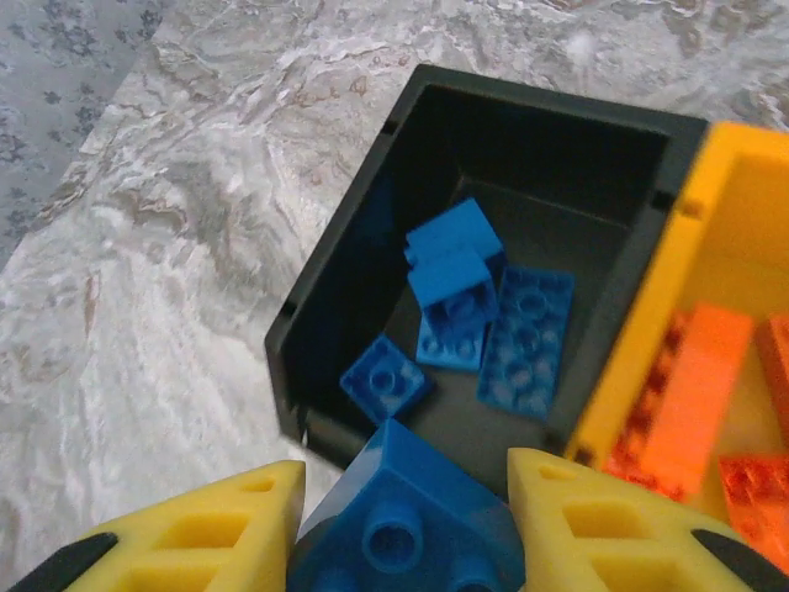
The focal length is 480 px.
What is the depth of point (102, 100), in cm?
46.8
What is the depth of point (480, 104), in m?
0.203
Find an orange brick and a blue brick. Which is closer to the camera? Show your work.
Orange brick: pixel (699, 385), depth: about 16.7 cm
Blue brick: pixel (519, 373), depth: about 21.7 cm
Compare the depths: 16.7 < 21.7
Closer: orange brick
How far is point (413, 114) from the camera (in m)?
0.210
